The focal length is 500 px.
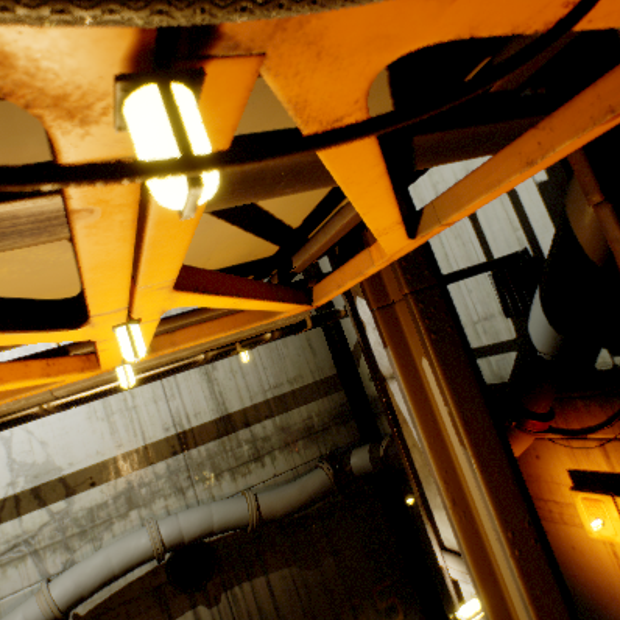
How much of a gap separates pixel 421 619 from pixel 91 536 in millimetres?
6395

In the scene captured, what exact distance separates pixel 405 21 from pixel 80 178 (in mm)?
404

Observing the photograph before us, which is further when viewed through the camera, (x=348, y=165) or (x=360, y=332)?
(x=360, y=332)

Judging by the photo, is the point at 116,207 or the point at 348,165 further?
the point at 348,165

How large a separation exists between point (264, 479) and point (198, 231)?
26.6ft

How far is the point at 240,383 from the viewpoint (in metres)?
9.65

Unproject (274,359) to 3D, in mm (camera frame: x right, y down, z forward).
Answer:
(-709, 950, 10001)

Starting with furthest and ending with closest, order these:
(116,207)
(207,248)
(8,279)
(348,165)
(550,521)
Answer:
(550,521)
(207,248)
(8,279)
(348,165)
(116,207)

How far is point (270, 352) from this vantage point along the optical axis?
9.99 m

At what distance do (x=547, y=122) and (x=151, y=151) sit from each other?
1243mm

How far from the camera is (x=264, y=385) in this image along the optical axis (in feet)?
32.2

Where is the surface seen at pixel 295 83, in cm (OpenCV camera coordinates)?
(-2, -27, 58)

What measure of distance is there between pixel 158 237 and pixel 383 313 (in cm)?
264

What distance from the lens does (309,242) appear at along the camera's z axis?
228 cm

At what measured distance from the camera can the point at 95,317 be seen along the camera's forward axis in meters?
1.37

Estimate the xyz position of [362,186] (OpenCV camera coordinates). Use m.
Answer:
(0.11, -0.27, 1.05)

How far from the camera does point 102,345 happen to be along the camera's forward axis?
1.82 m

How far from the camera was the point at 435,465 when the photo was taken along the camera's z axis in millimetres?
3321

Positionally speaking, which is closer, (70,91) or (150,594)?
(70,91)

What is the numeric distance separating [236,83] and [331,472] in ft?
28.3

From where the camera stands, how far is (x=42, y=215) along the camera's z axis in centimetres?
90

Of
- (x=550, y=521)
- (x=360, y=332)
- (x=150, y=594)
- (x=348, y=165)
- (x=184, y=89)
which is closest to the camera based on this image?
(x=184, y=89)

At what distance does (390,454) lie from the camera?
26.8 feet
